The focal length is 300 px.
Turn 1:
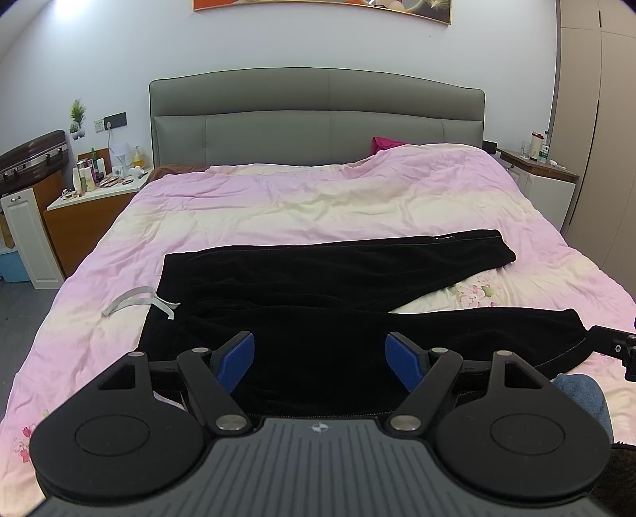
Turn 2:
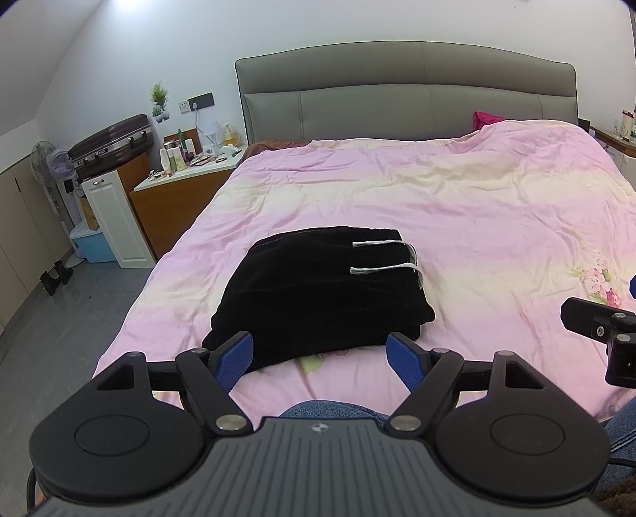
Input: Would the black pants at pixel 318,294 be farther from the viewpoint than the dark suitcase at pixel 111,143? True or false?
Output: False
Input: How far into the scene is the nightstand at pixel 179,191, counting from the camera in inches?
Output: About 57.1 inches
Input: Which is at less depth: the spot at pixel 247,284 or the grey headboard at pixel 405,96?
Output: The spot at pixel 247,284
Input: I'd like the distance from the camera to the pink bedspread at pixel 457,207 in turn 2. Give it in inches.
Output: About 28.6 inches
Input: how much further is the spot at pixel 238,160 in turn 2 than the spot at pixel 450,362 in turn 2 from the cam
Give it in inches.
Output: About 52.4 inches
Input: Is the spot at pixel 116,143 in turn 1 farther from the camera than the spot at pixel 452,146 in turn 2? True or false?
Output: True
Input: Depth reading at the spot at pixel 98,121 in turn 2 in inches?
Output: About 62.5 inches
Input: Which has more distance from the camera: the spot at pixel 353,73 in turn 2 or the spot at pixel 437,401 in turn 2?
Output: The spot at pixel 353,73 in turn 2
